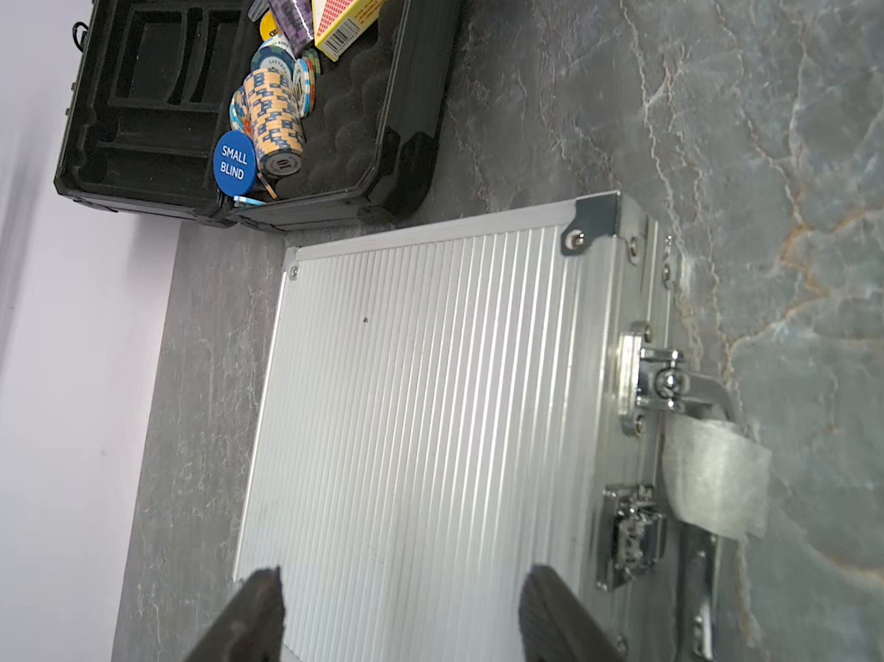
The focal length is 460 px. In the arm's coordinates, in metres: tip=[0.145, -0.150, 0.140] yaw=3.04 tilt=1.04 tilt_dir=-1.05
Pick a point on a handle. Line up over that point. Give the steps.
Handle: pixel (696, 610)
Spot straight below the gripper: (565, 555)
Error right in the picture ≈ 0.021 m
Error up in the picture ≈ -0.020 m
Picture right, in the arm's axes = (cos(yaw), sin(yaw)) = (cos(3.04), sin(3.04)) = (-0.995, 0.101)
Picture up, in the arm's axes = (-sin(yaw), cos(yaw)) = (-0.101, -0.995)
Move = error right * picture right + error up * picture up = 0.021 * (-0.995, 0.101) + (-0.020) * (-0.101, -0.995) = (-0.019, 0.022) m
Goal = tip + move = (0.145, -0.150) + (-0.019, 0.022) = (0.126, -0.128) m
Length of the move = sqrt((-0.019)^2 + 0.022^2) = 0.029 m
Already lined up (within 0.02 m)? 0.029 >= 0.02, so no
